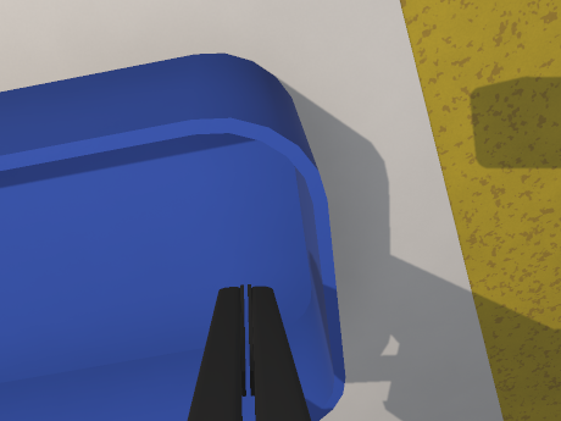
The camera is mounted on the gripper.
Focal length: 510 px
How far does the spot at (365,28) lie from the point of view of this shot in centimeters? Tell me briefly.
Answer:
The spot at (365,28) sits about 17.1cm away.
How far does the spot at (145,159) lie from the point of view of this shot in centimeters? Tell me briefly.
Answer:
The spot at (145,159) sits about 18.5cm away.
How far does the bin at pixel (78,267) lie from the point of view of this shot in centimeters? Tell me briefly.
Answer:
The bin at pixel (78,267) sits about 21.1cm away.
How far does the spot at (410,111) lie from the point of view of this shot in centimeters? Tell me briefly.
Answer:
The spot at (410,111) sits about 19.1cm away.
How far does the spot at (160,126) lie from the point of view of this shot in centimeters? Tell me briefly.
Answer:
The spot at (160,126) sits about 12.6cm away.
